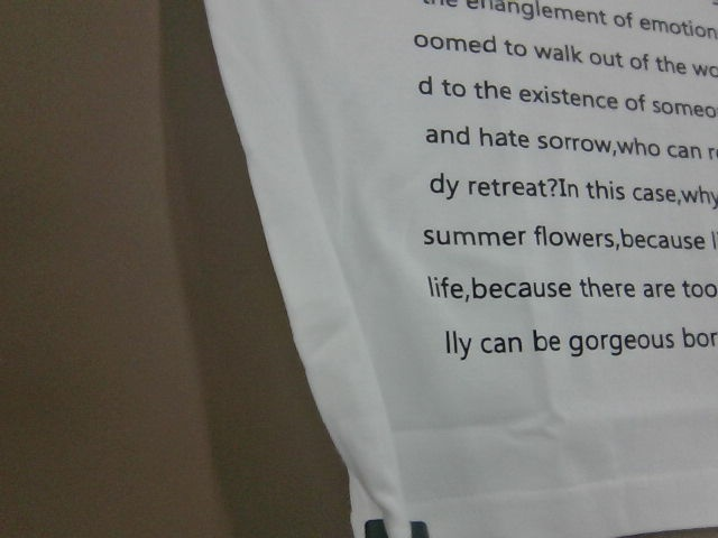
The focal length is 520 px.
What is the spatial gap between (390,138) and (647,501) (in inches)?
7.31

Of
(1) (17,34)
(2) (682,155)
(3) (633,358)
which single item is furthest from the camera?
(2) (682,155)

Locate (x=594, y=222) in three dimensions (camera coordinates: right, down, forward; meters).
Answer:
(0.106, -0.022, 0.235)

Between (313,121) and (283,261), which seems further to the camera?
(313,121)

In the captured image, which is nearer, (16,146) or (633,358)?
(16,146)

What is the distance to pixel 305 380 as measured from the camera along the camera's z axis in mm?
197

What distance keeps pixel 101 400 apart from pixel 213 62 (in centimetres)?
13.8

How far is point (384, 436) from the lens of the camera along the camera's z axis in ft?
0.554

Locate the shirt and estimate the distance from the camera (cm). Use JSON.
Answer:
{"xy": [505, 391], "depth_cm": 21.1}

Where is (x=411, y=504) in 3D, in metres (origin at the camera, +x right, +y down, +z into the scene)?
(0.019, 0.087, 0.195)

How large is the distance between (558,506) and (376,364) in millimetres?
93

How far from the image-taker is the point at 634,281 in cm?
23.3

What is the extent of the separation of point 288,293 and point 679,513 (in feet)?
0.616

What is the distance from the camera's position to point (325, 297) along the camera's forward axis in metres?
0.185

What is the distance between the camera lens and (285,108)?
212mm

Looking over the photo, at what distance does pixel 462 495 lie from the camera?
200mm

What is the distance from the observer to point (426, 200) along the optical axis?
22.0 centimetres

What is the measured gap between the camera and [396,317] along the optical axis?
20.7cm
